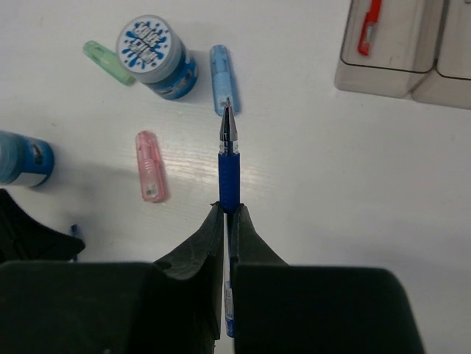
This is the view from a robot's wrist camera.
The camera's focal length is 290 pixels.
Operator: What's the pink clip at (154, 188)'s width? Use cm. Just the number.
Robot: 2.9
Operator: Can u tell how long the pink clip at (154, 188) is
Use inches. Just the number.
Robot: 3.3
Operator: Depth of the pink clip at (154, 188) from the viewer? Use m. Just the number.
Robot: 0.329
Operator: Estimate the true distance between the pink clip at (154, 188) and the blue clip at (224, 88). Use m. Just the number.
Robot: 0.137
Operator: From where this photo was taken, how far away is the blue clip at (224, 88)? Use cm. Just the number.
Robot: 32.3
